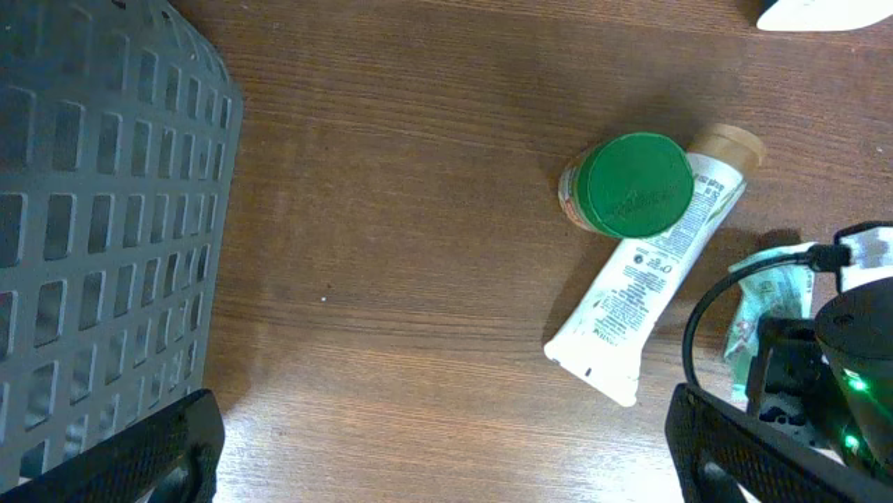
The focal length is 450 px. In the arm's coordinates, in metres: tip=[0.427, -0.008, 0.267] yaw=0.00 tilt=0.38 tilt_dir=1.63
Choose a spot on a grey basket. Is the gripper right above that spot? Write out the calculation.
Grey basket: pixel (122, 98)
Spot straight below the gripper: (455, 268)
Gap right in the picture ≈ -0.150 m
Gap up in the picture ≈ 0.093 m
Picture right, in the arm's axes = (cos(yaw), sin(yaw)) = (cos(0.00), sin(0.00)) = (1.000, 0.000)
Picture up, in the arm's axes = (-sin(yaw), cos(yaw)) = (0.000, 1.000)
Move = gap right · picture right + gap up · picture up = -0.150 · (1.000, 0.000) + 0.093 · (0.000, 1.000) = (-0.150, 0.093) m
New position = tip + move = (0.427, -0.008) + (-0.150, 0.093) = (0.277, 0.085) m
Distance to move = √((-0.150)² + 0.093²) = 0.176 m
Lined up (within 0.02 m)? 0.176 ≥ 0.02, so no
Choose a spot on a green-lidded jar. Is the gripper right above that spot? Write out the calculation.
Green-lidded jar: pixel (628, 180)
Spot straight below the gripper: (455, 268)
Gap right in the picture ≈ 0.106 m
Gap up in the picture ≈ 0.064 m
Picture right, in the arm's axes = (cos(yaw), sin(yaw)) = (cos(0.00), sin(0.00)) = (1.000, 0.000)
Picture up, in the arm's axes = (-sin(yaw), cos(yaw)) = (0.000, 1.000)
Move = gap right · picture right + gap up · picture up = 0.106 · (1.000, 0.000) + 0.064 · (0.000, 1.000) = (0.106, 0.064) m
New position = tip + move = (0.427, -0.008) + (0.106, 0.064) = (0.533, 0.056) m
Distance to move = √(0.106² + 0.064²) = 0.124 m
Lined up (within 0.02 m)? 0.124 ≥ 0.02, so no
